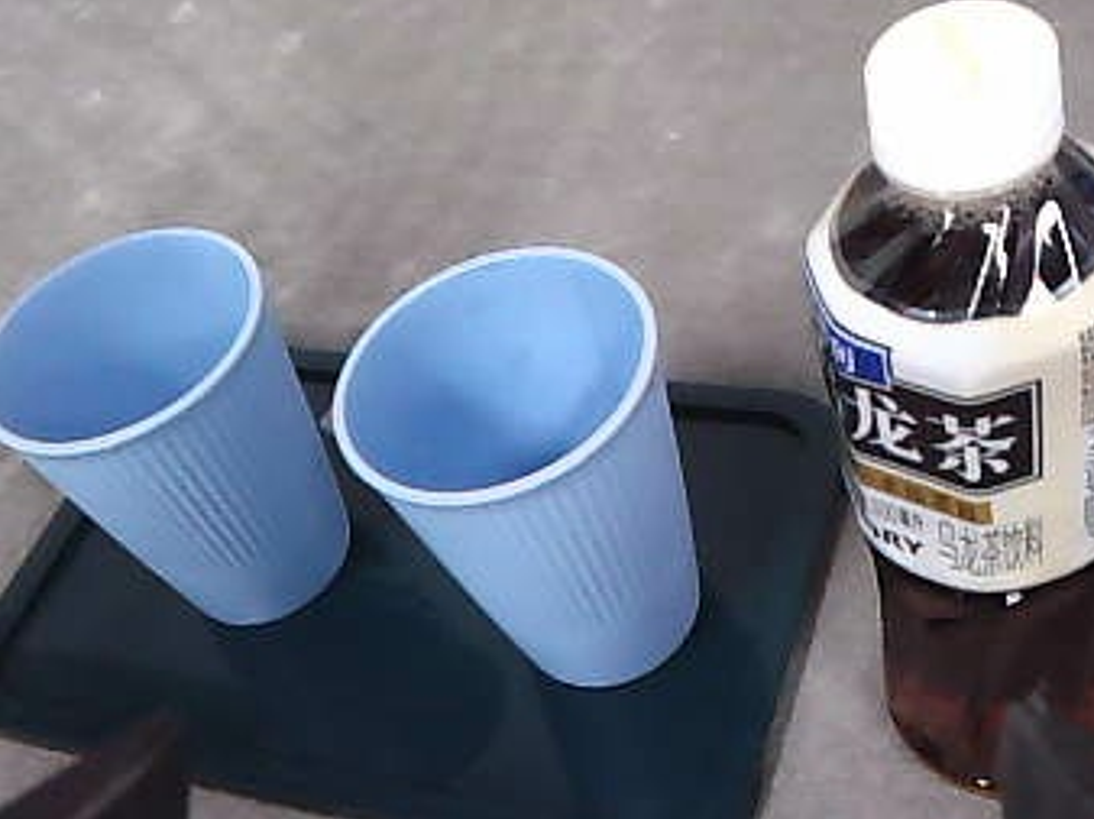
[INFO] the white cap near x=966, y=72 physical width: 3.0cm
[INFO] the white cap near x=966, y=72-the tray near x=383, y=704 closer to camera: the white cap
[INFO] distance camera to the dark bottle near x=979, y=257: 24.3cm
[INFO] the dark bottle near x=979, y=257 / the tray near x=383, y=704 distance: 24.5cm
